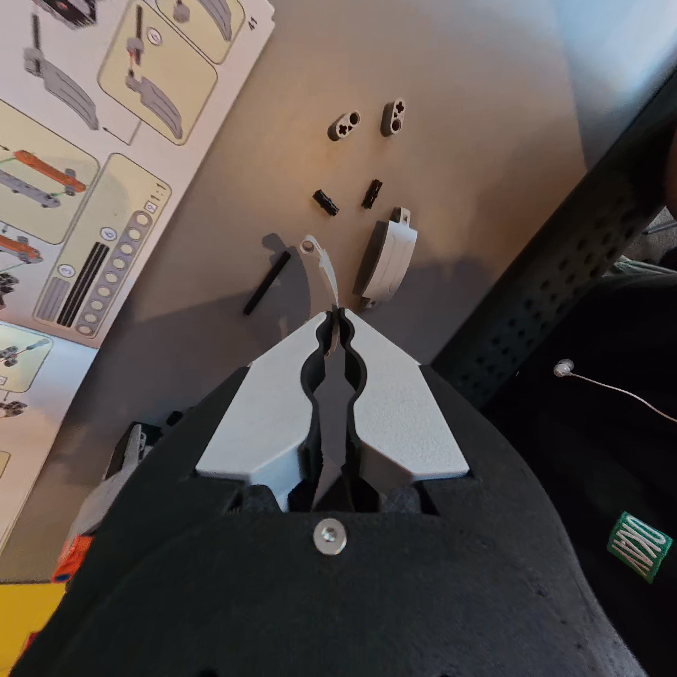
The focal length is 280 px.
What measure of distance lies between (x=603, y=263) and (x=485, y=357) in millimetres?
140

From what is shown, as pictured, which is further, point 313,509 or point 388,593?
point 313,509

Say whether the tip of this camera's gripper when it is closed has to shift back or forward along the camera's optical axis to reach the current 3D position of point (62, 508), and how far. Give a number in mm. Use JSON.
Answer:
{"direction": "forward", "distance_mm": 46}

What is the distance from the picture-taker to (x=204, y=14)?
0.381ft

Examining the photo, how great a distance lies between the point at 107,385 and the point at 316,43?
21.4 centimetres

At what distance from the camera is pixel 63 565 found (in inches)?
4.78

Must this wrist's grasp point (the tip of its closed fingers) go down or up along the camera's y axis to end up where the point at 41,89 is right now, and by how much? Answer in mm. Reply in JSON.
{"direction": "up", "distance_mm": 81}

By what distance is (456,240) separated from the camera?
21.7 centimetres

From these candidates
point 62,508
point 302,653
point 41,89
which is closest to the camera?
point 302,653

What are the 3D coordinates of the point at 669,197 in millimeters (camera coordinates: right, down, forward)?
(266, -113, 229)

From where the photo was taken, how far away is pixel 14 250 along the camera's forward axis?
12.3 centimetres

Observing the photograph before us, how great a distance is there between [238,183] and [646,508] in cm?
34.3

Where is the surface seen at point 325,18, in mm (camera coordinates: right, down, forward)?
(-6, -148, 131)

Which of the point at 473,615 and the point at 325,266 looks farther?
the point at 325,266

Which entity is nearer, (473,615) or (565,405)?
(473,615)

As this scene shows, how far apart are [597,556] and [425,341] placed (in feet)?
0.65

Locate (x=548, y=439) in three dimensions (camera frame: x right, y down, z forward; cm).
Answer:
(19.4, 9.3, 26.3)

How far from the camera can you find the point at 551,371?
11.13 inches

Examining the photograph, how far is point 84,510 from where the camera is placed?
0.14 m

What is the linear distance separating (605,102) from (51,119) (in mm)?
334

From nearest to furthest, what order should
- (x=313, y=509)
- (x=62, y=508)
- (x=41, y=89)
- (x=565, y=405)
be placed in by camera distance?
(x=41, y=89) → (x=62, y=508) → (x=565, y=405) → (x=313, y=509)

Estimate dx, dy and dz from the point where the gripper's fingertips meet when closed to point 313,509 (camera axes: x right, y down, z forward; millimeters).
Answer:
(-27, 203, 161)

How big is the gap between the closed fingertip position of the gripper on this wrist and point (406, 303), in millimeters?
94

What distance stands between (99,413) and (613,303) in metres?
0.43

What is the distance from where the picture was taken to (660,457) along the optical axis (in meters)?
0.21

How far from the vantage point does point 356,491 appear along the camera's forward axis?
0.970 ft

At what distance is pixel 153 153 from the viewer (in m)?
0.13
